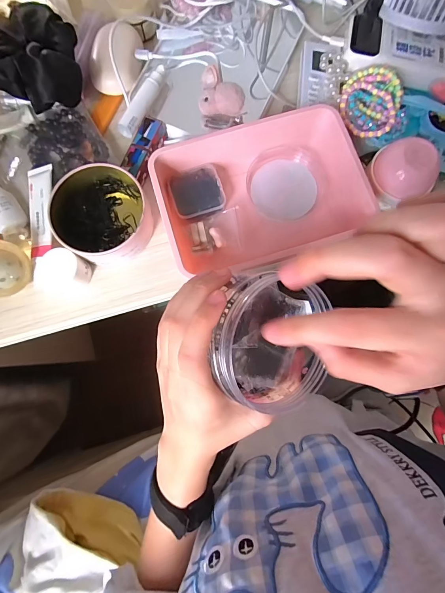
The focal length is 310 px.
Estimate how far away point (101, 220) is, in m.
0.30
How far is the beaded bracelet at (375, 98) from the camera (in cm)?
32.7
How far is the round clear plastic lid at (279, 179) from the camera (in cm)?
33.9
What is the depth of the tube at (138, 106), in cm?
33.4
